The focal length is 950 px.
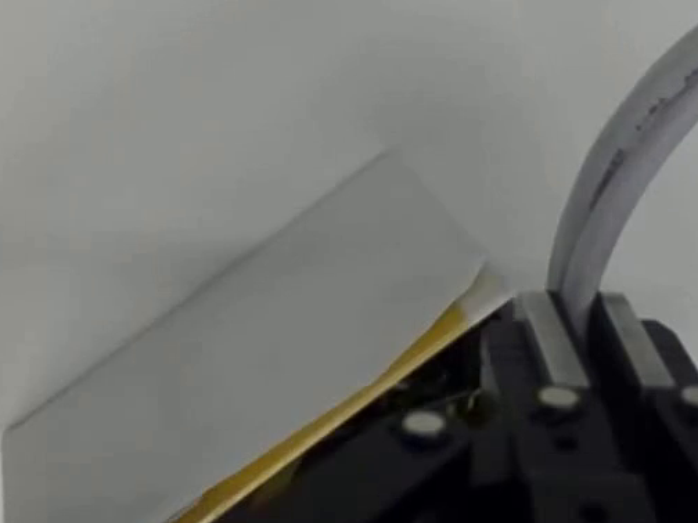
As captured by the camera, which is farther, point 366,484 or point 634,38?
point 634,38

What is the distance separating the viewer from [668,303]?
425 millimetres

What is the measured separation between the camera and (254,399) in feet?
0.921

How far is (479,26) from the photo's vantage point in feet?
1.076

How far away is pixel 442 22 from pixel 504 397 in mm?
218

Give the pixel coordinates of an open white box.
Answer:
[251,331]

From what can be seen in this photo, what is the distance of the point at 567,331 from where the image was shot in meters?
0.151

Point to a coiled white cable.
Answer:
[652, 112]

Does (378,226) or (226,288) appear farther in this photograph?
(226,288)

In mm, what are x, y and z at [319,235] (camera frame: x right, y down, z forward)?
(-10, -9, 323)

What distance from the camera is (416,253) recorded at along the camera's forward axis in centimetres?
28.4

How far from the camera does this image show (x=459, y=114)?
34.2 cm

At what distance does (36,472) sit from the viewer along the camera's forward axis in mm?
317

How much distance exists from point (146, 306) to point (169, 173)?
2.02 inches

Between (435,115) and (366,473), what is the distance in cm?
24.2

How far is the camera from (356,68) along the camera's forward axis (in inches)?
12.64

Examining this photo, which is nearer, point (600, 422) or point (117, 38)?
point (600, 422)

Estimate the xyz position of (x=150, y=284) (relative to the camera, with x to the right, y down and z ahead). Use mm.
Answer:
(-69, 8, 336)

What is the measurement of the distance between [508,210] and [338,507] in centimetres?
27.7
